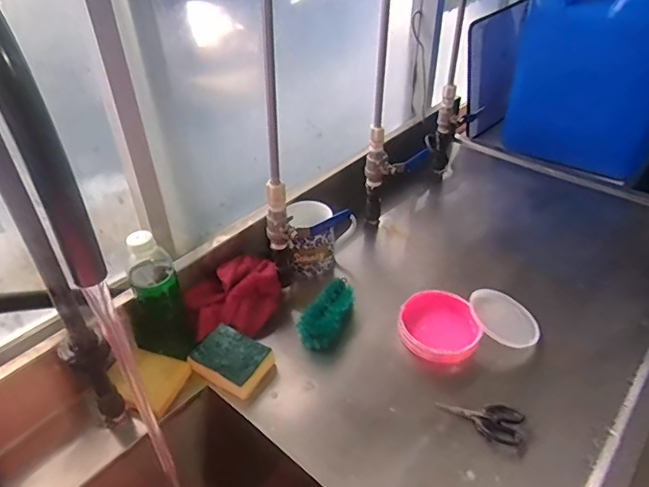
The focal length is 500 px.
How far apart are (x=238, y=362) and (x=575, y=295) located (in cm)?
55.5

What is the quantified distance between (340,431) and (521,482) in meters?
0.222

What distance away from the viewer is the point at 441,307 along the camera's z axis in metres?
0.780

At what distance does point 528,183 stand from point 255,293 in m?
0.670

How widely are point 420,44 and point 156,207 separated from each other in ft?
2.250

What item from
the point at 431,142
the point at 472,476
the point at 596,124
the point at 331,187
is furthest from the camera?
the point at 596,124

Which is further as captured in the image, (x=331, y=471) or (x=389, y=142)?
(x=389, y=142)

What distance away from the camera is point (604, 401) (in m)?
0.659

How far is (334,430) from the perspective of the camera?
0.643 metres

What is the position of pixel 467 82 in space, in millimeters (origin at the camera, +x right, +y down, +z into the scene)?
(346, -388, 1201)

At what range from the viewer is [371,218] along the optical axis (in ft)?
3.153

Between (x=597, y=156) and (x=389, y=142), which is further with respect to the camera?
(x=597, y=156)

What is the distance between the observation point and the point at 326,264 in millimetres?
853

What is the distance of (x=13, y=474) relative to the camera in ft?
2.094

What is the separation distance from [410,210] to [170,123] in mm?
610

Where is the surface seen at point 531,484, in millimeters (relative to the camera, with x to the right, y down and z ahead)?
(240, 279, 578)

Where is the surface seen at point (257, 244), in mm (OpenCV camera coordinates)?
(-110, 2, 816)

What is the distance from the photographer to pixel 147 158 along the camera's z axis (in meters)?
0.707

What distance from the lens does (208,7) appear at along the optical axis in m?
1.996

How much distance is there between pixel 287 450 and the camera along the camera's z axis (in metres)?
0.613

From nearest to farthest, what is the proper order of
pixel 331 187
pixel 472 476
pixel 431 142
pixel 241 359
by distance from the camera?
pixel 472 476
pixel 241 359
pixel 331 187
pixel 431 142

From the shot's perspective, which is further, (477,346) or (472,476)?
(477,346)

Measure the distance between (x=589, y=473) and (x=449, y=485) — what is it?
0.167 m
